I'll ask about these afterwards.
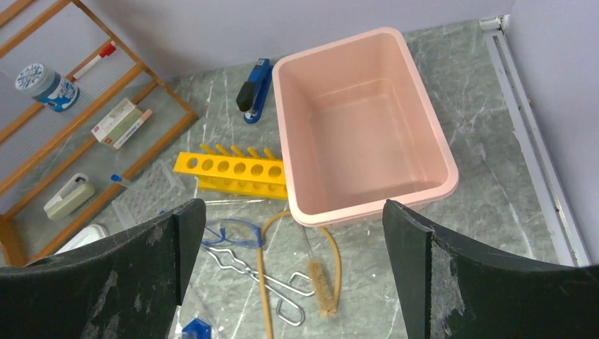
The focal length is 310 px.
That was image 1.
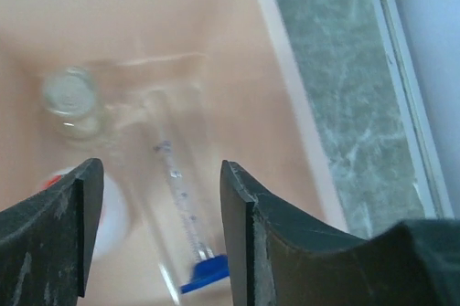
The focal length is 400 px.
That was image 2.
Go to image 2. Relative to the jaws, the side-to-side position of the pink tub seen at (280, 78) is 0.069 m right.
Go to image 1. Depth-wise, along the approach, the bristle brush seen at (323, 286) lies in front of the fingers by 0.085 m.
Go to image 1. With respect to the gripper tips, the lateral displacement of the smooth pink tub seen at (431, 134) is 0.171 m right.
